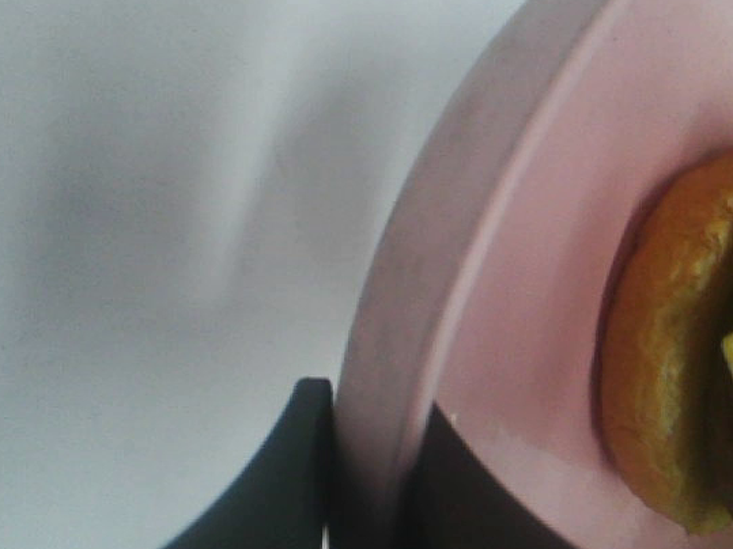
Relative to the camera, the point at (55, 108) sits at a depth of eighteen centimetres.
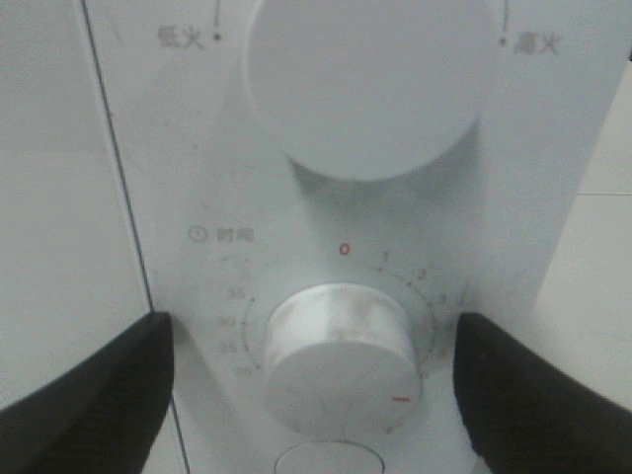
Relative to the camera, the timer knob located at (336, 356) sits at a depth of eleven centimetres.
